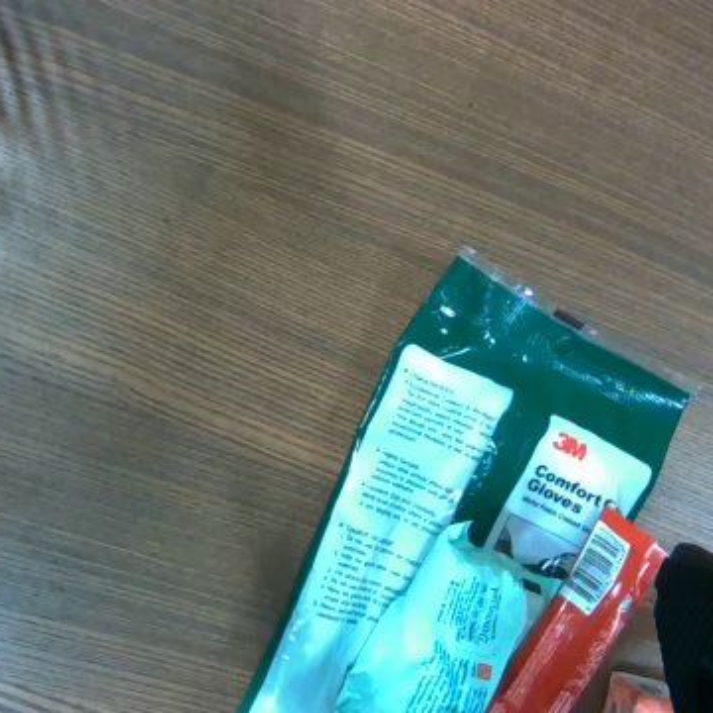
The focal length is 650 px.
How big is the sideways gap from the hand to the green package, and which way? right: 3 in
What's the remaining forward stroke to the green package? approx. 6 in
